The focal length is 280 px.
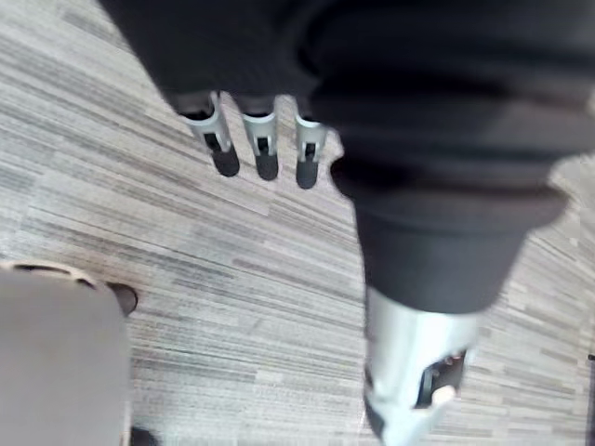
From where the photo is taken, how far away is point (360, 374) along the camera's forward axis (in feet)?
2.31

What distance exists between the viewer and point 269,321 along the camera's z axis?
2.017ft

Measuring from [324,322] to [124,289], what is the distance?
42.4cm

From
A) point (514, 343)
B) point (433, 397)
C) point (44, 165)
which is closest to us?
point (433, 397)

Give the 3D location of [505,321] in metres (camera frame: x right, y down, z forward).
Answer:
(0.694, 0.309, 0.969)

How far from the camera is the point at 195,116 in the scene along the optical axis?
116 millimetres

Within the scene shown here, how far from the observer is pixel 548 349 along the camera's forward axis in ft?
3.52

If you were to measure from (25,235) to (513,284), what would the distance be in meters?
1.33

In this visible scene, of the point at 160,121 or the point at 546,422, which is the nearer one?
the point at 160,121

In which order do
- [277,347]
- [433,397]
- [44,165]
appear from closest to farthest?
[433,397] < [44,165] < [277,347]

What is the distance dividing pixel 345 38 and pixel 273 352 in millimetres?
649

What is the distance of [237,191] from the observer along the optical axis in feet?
1.97

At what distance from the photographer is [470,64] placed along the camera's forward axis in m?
0.04

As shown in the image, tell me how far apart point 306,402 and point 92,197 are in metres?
0.61

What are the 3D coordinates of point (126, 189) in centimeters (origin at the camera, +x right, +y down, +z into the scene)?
(-32.7, -7.8, 51.7)

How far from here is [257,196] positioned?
24.33 inches

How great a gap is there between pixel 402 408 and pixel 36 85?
27.16 inches

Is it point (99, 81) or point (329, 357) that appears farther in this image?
point (329, 357)

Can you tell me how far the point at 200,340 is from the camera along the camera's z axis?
555 mm

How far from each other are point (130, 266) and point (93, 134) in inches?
9.62

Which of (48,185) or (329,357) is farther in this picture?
(329,357)

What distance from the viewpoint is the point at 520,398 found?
97.7 cm

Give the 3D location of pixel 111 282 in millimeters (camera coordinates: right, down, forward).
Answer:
(-344, 90, 499)
